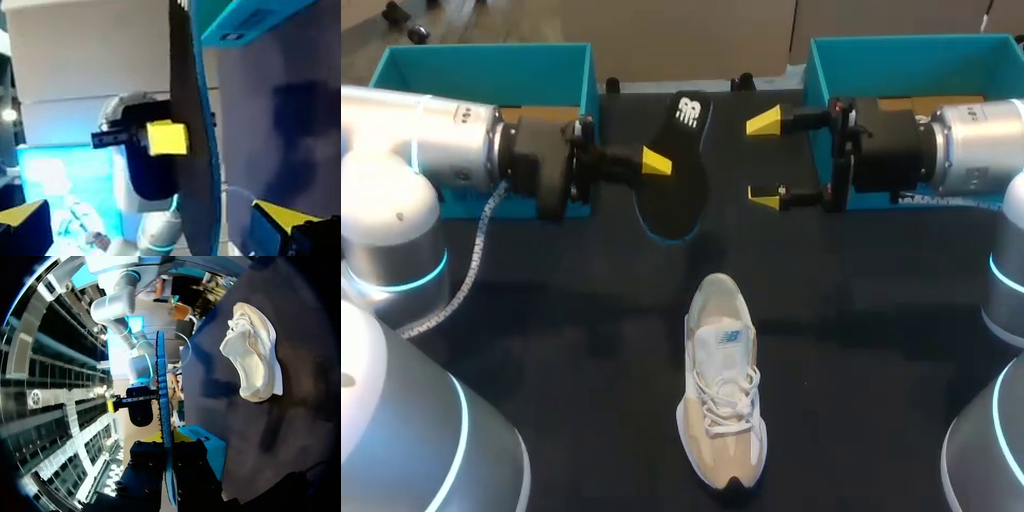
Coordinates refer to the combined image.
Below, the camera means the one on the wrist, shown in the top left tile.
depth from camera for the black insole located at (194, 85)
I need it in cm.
Its depth is about 17.0 cm.

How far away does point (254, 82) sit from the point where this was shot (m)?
It's about 0.689 m away.

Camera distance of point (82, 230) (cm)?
175.1 cm, roughly.

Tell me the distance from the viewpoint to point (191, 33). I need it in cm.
That's 16.0 cm.

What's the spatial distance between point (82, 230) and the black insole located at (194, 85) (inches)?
It's about 72.7 in.

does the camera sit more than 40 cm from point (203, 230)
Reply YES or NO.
NO

